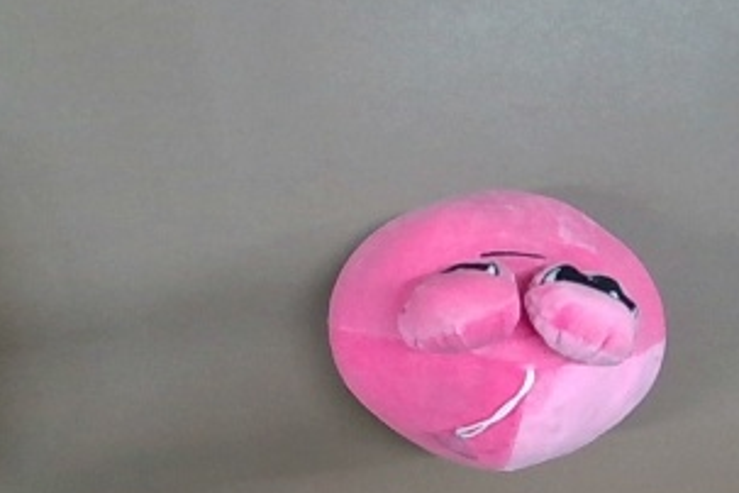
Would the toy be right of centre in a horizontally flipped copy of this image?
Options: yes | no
no
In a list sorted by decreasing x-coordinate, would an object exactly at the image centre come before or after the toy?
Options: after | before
after
